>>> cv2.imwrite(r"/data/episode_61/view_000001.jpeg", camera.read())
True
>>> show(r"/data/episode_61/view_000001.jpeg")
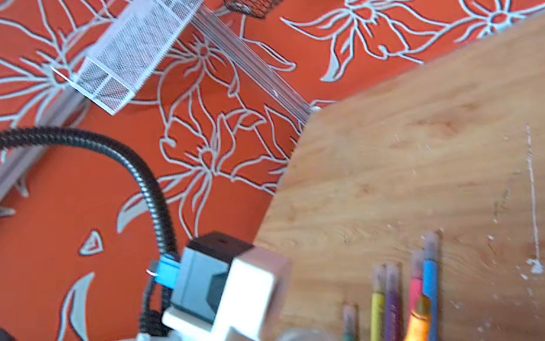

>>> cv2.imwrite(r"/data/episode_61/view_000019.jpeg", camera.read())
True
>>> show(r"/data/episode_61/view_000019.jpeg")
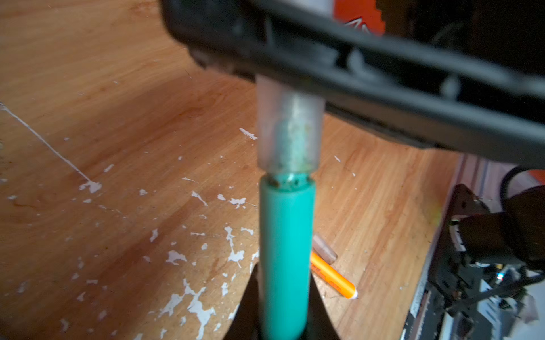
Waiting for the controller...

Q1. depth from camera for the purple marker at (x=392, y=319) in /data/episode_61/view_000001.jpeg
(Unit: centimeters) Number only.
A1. 44.6

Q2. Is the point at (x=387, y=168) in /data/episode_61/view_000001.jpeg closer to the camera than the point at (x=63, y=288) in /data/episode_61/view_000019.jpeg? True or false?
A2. false

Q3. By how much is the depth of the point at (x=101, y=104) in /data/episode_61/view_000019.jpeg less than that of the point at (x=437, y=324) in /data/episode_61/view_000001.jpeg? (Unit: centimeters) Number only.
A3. 18.2

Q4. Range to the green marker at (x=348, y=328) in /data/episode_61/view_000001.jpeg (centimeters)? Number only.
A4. 50.1

